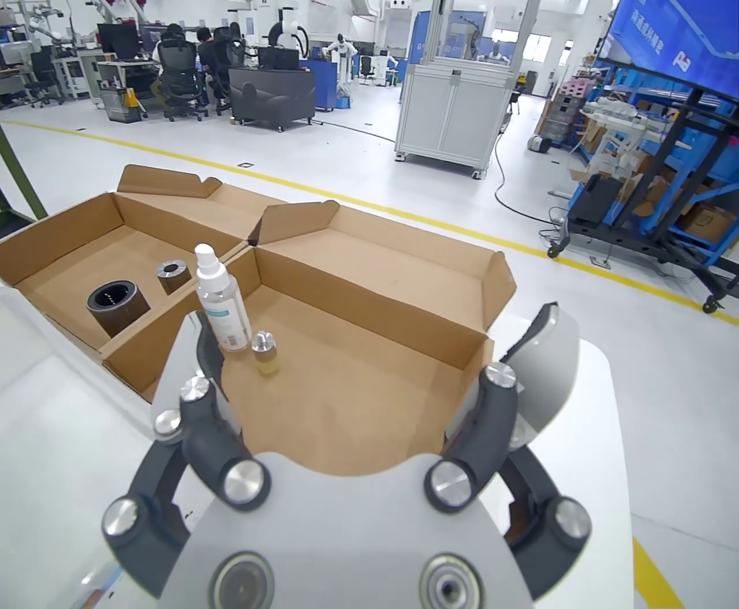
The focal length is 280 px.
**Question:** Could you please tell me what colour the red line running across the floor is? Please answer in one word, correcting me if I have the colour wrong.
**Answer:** Yellow

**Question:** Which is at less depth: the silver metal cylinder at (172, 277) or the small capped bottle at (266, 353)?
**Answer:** The small capped bottle.

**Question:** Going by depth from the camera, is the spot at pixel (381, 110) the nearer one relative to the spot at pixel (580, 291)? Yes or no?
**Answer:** No.

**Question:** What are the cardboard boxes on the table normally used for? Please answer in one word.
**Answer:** Packaging

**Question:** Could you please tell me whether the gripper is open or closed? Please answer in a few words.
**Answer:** The gripper is open.

